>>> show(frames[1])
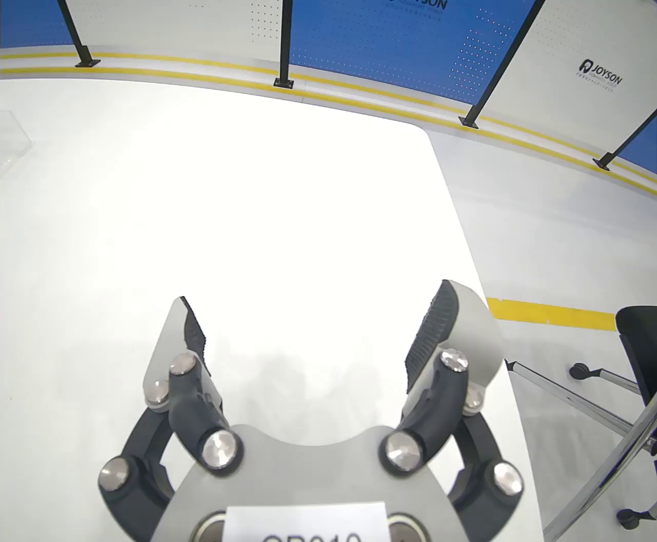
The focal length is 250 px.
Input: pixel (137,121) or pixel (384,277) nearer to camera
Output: Pixel (384,277)
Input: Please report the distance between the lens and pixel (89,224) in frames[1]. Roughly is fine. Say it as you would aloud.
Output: Twenty-three centimetres
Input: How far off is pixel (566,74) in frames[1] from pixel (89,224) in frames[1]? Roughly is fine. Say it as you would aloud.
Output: Two hundred seventy-one centimetres
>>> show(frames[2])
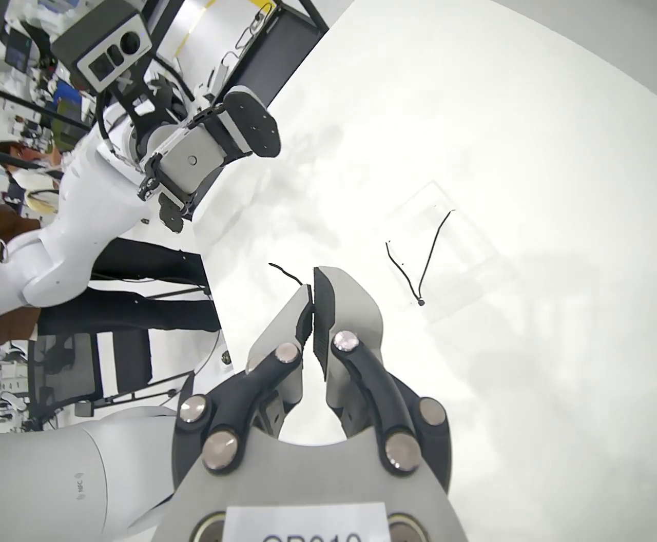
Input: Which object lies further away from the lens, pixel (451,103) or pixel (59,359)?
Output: Pixel (59,359)
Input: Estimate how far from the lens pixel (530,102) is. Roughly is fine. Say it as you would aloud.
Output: Twenty-two centimetres
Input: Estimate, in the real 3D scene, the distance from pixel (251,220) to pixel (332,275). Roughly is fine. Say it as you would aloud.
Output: Thirty-seven centimetres
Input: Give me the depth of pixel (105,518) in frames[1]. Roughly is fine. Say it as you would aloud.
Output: Twelve centimetres
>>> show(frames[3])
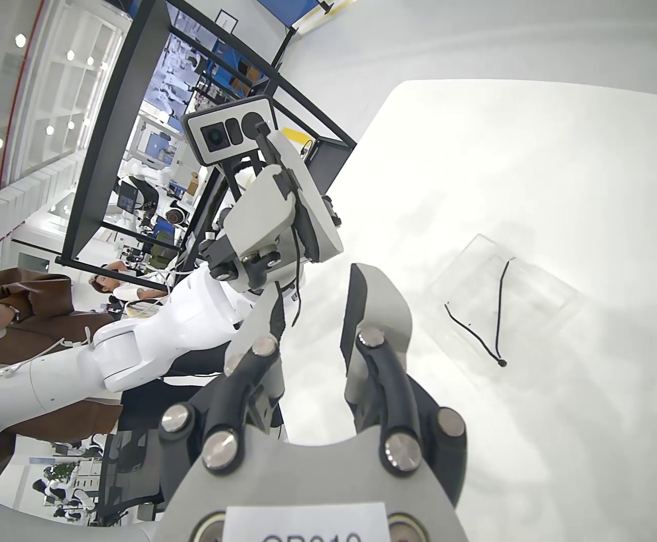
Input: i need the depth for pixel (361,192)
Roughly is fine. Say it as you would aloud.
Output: Forty-four centimetres
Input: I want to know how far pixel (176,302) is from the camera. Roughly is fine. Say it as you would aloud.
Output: Thirty-three centimetres
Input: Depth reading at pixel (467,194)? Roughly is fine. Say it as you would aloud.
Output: Twenty-nine centimetres
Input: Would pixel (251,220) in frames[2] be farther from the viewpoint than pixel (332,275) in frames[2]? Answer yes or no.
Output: Yes
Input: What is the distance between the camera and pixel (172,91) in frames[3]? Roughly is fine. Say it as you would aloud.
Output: Three hundred centimetres
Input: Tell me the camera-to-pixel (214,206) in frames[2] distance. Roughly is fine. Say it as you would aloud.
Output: Fifty-one centimetres
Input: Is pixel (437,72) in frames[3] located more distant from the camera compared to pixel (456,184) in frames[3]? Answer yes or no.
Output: Yes
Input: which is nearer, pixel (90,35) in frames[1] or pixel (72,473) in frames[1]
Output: Pixel (72,473) in frames[1]
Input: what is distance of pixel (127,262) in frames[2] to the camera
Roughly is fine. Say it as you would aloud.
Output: Seventy-six centimetres
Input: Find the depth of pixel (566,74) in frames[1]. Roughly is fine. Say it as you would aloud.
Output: One hundred fifty-three centimetres
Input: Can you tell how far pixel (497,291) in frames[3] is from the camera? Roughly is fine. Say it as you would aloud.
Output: Twenty-four centimetres
